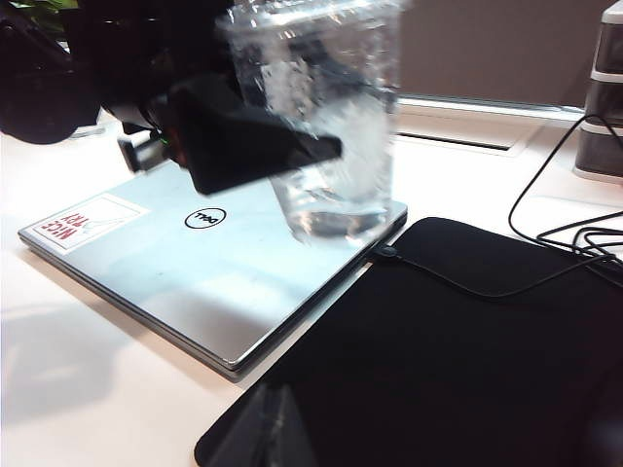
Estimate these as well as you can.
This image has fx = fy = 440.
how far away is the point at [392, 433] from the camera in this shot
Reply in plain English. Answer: The camera is 9.1 inches from the point at [392, 433].
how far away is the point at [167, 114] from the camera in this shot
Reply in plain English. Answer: The camera is 8.9 inches from the point at [167, 114].
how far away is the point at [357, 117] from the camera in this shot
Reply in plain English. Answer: The camera is 8.6 inches from the point at [357, 117].
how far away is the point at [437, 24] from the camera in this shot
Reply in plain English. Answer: The camera is 25.4 inches from the point at [437, 24].
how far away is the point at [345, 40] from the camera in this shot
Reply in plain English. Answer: The camera is 7.8 inches from the point at [345, 40].
